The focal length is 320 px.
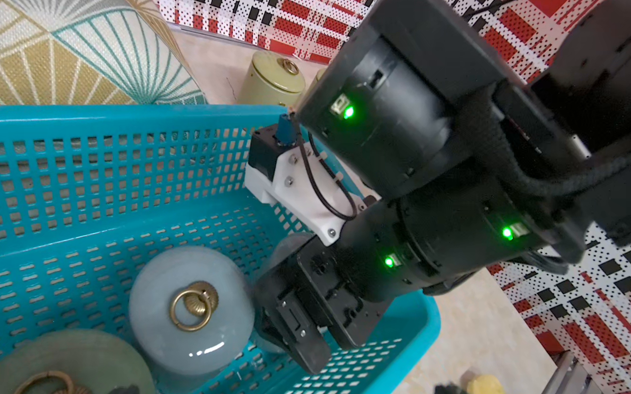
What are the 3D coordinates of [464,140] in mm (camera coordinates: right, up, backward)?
(56, 20, -131)

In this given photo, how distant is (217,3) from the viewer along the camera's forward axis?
602 mm

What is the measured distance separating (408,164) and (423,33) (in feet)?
0.14

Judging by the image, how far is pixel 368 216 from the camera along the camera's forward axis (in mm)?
195

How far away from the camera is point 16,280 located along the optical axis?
0.701ft

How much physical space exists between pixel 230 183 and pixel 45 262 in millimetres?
182

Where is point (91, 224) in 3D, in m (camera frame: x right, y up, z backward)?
(-0.196, -0.023, -0.258)

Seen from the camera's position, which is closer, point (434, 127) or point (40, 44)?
point (434, 127)

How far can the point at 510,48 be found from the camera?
63.8 centimetres

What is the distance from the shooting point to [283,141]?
0.750ft

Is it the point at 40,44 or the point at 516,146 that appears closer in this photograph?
the point at 516,146

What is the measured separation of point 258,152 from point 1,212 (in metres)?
0.18

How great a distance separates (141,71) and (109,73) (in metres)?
0.02

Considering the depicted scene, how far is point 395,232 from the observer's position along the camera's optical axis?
0.584ft

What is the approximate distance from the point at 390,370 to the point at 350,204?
113mm

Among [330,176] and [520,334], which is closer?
[330,176]

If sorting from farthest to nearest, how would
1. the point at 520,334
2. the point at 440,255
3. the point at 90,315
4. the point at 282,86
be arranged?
the point at 520,334, the point at 282,86, the point at 90,315, the point at 440,255

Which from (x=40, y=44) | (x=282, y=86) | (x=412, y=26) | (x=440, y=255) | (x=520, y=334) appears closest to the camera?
(x=412, y=26)

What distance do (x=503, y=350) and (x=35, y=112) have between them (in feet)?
2.00

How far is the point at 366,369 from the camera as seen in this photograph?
235 millimetres

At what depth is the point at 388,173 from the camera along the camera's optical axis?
13.9 centimetres

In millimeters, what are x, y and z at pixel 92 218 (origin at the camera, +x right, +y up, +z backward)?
(-193, -17, -256)

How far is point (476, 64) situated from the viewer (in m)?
0.12
